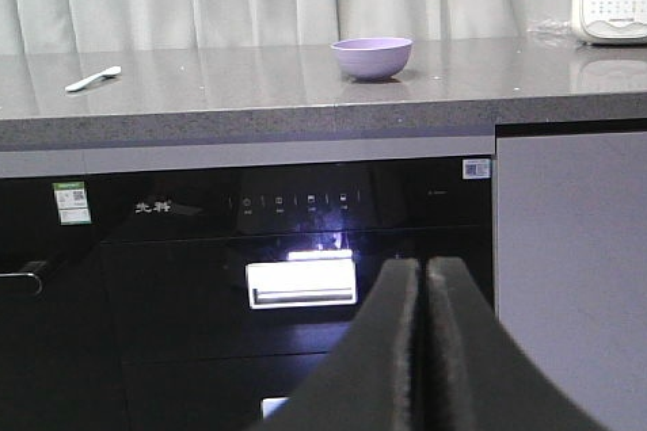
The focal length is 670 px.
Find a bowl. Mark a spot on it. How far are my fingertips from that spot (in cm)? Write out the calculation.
Where the fingertips would meet: at (425, 307), depth ≈ 12.0 cm
Bowl: at (373, 58), depth ≈ 104.6 cm
Forward = object depth − fingertip depth = 104.6 − 12.0 = 92.6 cm
Right of the fingertips ≈ -7.9 cm
Down from the fingertips ≈ -15.7 cm
Straight-line distance = √(forward² + right² + down²) = √(92.6² + (-7.9)² + (-15.7)²) = 94.3 cm
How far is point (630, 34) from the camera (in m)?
1.250
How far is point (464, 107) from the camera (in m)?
0.909
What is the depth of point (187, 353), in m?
1.052
